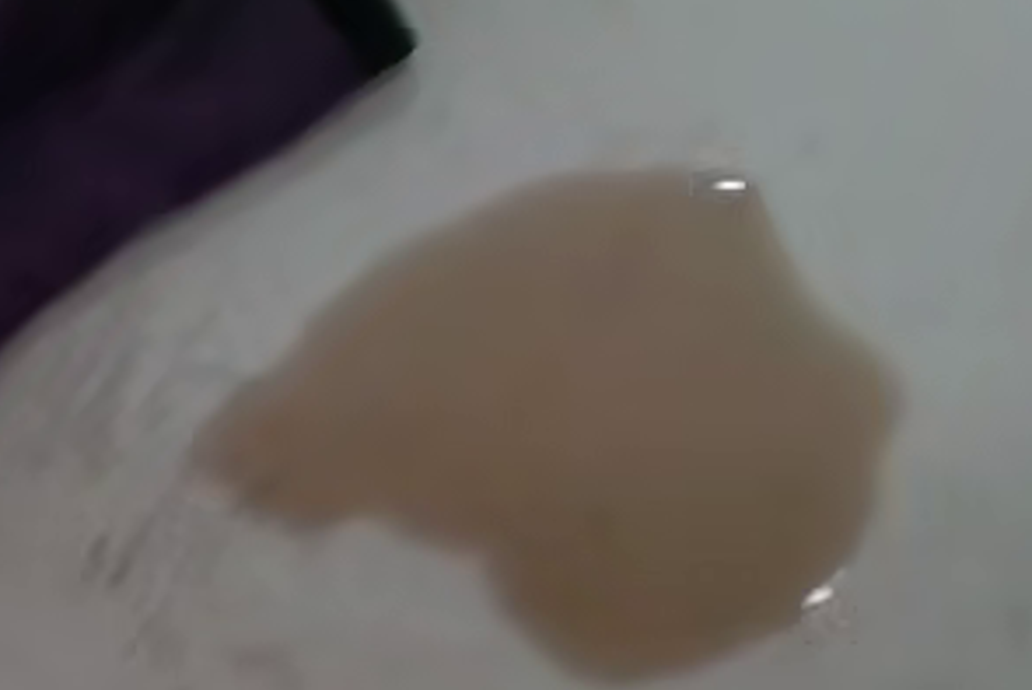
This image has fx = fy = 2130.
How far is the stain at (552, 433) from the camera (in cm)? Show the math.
Actual size ~ 8.4 cm
Edges: (418, 243), (711, 658)
Size in pixels = sqrt((711 - 418)**2 + (658 - 243)**2) = 508 px
Distance = focal length * actual size / size in pixels = 2130 * 8.4 / 508 = 35.2 cm
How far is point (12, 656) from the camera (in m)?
0.337
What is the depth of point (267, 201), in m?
0.359
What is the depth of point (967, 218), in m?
0.339
